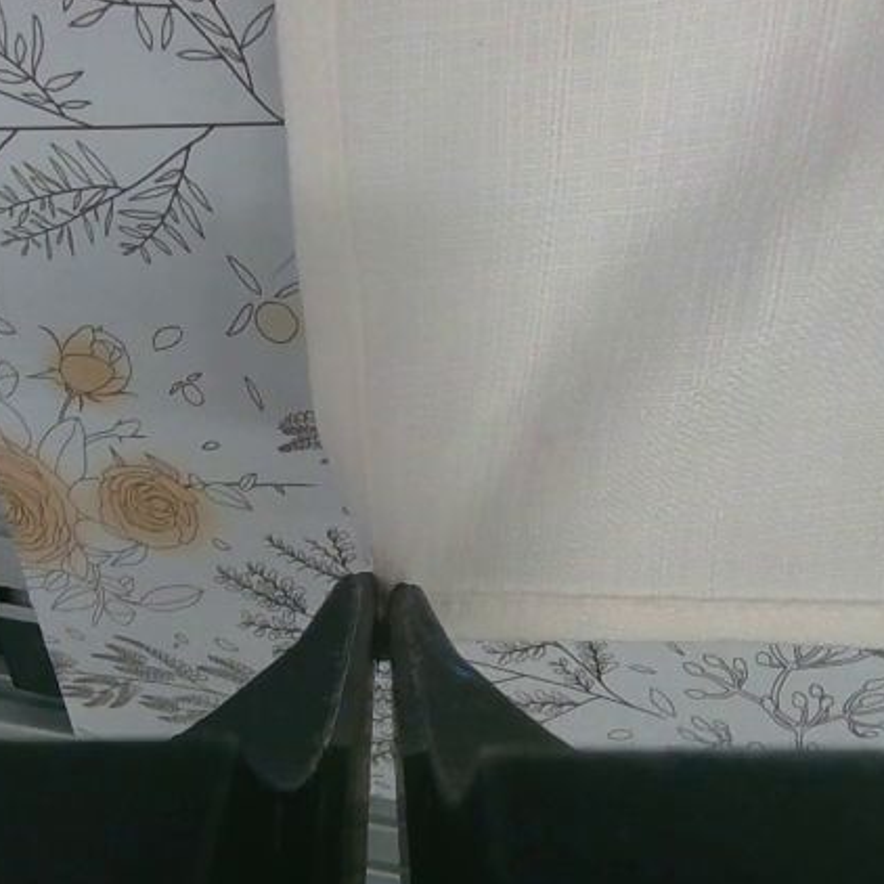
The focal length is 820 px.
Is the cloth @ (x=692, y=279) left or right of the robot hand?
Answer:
right
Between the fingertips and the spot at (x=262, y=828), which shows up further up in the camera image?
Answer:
the fingertips
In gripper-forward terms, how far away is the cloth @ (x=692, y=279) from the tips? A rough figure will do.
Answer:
1 in
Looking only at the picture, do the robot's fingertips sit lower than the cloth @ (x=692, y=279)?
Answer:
yes
